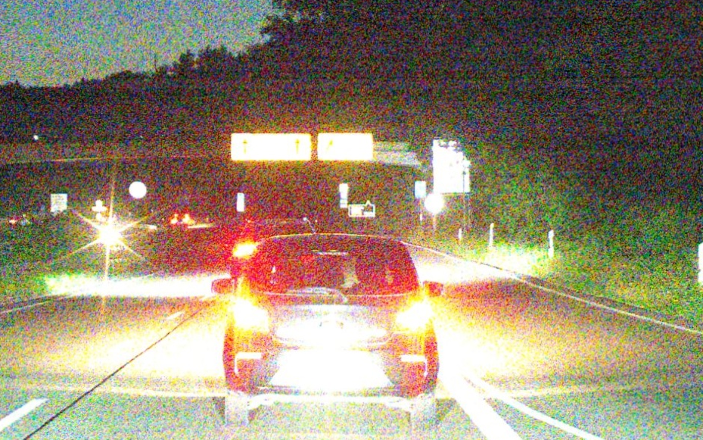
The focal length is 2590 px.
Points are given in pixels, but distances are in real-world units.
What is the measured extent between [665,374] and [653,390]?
2.40m

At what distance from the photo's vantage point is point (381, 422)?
20211mm

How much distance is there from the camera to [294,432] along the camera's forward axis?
1930cm

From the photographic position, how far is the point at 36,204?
261 ft

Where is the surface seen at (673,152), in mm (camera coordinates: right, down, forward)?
(8214, -1709, 66524)

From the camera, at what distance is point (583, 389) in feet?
79.5

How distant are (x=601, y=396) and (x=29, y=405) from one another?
5221 millimetres

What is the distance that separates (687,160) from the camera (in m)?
63.7

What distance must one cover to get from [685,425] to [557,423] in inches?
40.2

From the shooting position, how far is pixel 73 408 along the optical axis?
21430mm

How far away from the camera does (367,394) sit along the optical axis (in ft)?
59.7

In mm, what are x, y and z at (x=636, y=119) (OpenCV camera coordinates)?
(7112, -2494, 64942)

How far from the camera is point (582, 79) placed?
256 feet

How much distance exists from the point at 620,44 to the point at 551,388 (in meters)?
40.2

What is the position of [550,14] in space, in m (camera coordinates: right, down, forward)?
(5.90, -6.07, 77.10)

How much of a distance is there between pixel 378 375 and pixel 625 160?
199ft

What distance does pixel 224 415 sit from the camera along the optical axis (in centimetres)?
2083
